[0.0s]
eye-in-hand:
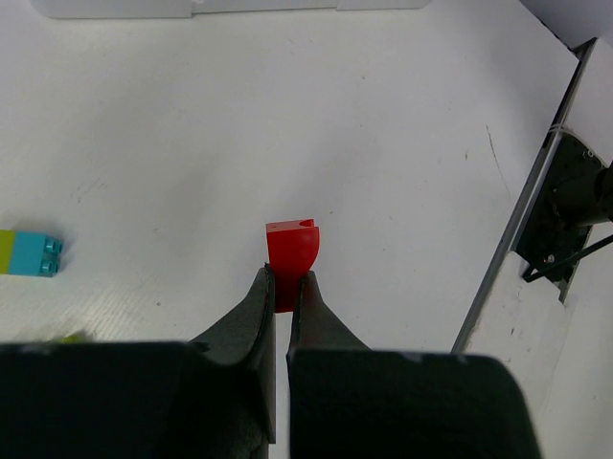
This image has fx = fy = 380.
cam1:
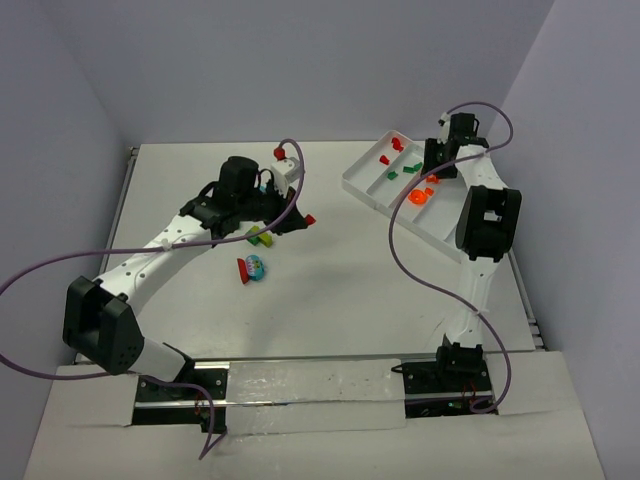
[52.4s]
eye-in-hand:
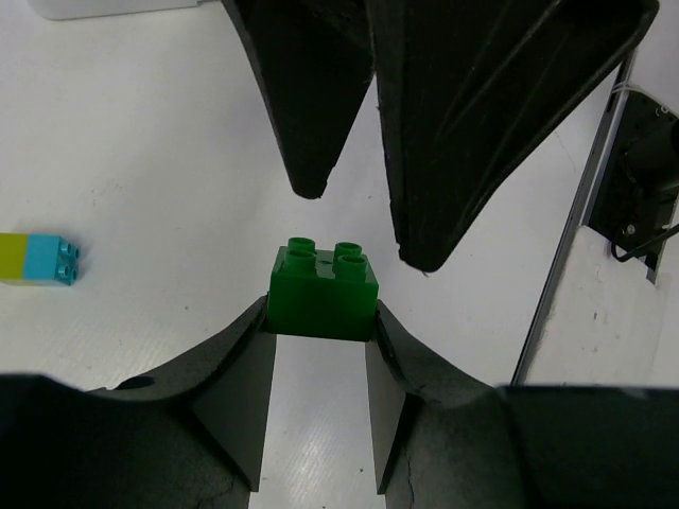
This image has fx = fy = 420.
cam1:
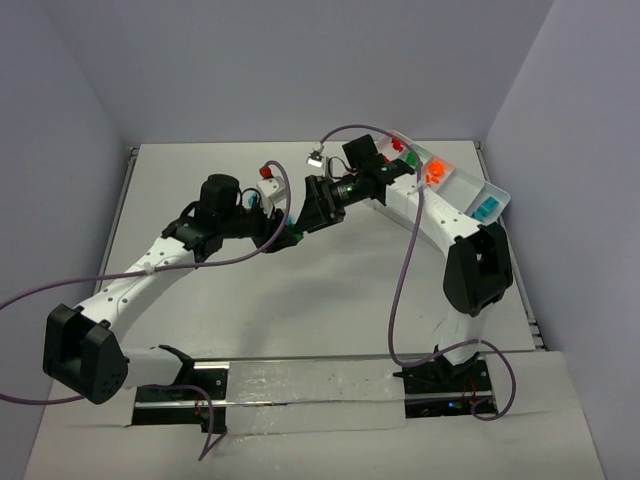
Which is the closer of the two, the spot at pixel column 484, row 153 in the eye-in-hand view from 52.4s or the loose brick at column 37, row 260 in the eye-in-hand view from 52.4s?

The spot at pixel column 484, row 153 in the eye-in-hand view from 52.4s

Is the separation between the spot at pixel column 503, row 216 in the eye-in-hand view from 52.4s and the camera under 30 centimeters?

Nope

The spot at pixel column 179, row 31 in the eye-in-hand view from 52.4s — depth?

Around 37.1 centimeters

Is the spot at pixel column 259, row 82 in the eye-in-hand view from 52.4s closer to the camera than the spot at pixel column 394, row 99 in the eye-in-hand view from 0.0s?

Yep

